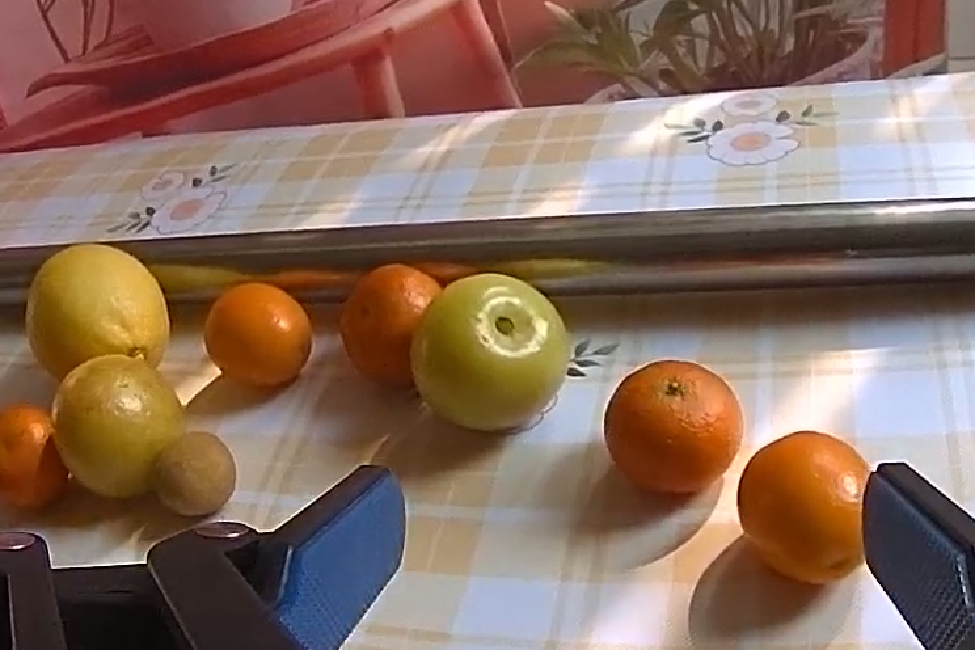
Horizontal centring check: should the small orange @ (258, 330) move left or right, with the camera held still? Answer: Right.
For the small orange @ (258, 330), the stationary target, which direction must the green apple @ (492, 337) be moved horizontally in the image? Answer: Left.
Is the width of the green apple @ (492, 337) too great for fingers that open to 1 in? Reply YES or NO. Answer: YES.
